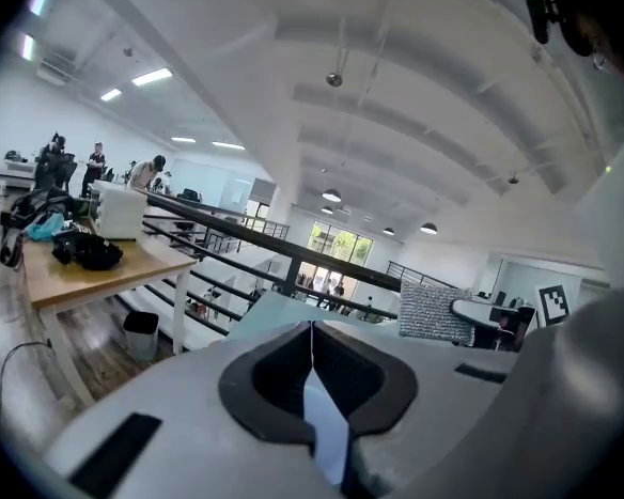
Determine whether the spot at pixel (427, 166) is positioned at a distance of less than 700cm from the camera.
Yes.
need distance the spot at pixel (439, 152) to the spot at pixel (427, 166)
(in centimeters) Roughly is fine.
Straight line: 64cm.
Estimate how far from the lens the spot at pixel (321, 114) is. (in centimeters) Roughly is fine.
302cm.
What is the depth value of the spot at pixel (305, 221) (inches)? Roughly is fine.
Depth: 258in.
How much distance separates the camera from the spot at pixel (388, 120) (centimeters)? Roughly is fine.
About 259cm.
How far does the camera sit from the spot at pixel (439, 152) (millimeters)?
Approximately 2775mm.
